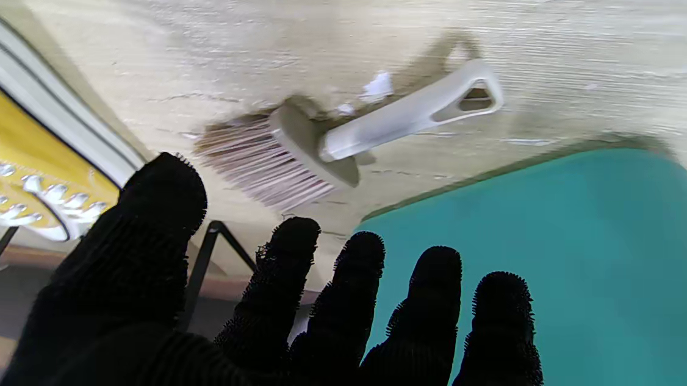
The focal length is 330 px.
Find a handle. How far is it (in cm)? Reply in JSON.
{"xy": [426, 109], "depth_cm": 16.6}
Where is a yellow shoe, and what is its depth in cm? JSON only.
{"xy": [22, 153], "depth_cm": 20.4}
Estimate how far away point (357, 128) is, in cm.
18.2
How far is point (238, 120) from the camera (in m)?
0.221
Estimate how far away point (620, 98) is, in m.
0.155
